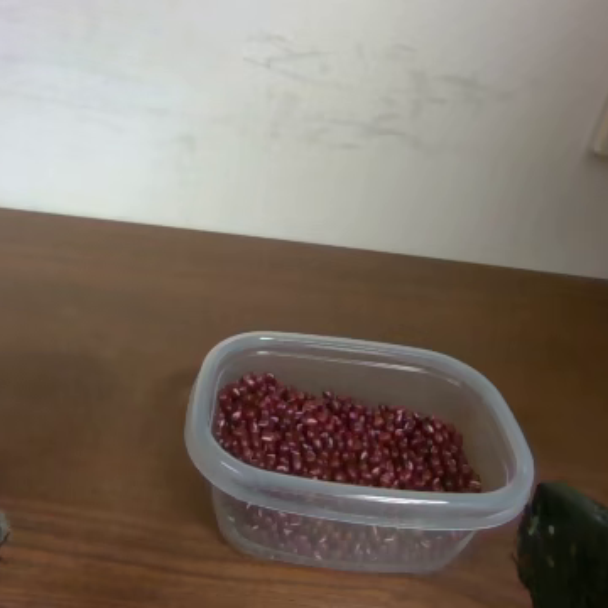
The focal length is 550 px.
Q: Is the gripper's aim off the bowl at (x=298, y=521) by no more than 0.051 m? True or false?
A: False
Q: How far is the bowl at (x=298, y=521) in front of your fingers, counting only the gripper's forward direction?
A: Approx. 10.8 cm.
